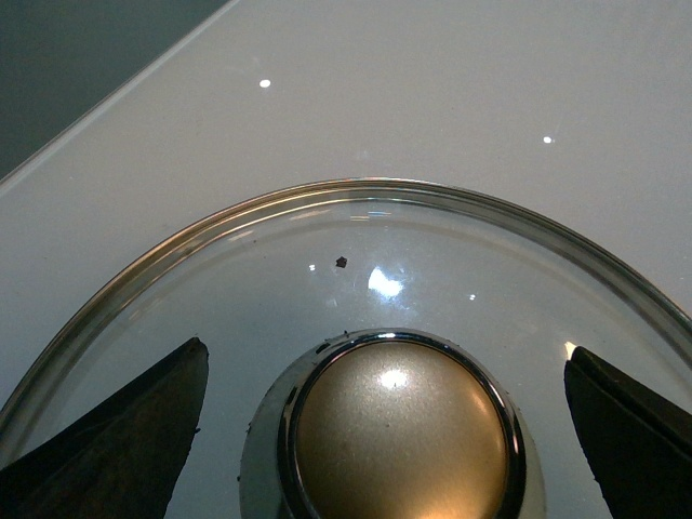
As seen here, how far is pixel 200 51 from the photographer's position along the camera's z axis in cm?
29.4

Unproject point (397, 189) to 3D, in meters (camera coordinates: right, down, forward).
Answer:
(0.023, -0.034, 0.193)

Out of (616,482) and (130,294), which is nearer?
(616,482)

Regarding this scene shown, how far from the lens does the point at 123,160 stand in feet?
0.745

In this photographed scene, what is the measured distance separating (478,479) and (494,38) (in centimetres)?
31.5

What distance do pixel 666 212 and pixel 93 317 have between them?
254mm

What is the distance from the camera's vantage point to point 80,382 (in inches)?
5.90

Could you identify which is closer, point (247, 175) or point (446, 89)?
point (247, 175)

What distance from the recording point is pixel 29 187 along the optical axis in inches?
8.49

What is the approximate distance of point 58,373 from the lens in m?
0.150

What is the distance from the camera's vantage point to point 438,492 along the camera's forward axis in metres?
0.070

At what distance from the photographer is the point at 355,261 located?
0.180m

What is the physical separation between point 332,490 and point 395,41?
304 millimetres

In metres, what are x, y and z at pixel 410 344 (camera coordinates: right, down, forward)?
(0.013, 0.016, 0.086)

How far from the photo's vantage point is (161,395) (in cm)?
7.9

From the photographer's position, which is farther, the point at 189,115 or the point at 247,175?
the point at 189,115

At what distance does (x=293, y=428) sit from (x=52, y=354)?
0.393 feet
